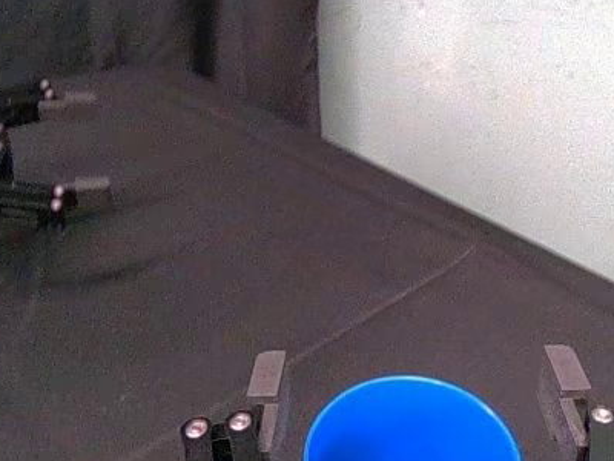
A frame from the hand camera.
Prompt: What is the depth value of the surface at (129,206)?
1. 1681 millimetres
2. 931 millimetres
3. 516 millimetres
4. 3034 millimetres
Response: 3

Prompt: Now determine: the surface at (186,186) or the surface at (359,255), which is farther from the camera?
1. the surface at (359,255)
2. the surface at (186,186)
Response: 2

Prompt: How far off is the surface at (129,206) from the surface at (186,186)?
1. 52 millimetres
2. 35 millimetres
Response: 1

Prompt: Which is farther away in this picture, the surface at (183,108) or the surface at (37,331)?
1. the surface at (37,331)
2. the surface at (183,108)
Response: 2

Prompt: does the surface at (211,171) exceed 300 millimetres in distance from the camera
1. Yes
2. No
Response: 1

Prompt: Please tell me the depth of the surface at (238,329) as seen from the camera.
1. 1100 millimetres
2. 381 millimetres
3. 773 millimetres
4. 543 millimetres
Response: 2

